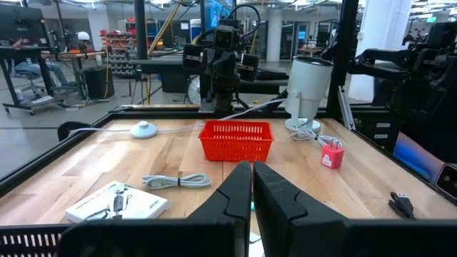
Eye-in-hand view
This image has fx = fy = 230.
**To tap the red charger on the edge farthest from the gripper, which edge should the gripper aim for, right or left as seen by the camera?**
right

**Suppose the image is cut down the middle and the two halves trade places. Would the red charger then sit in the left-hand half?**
yes

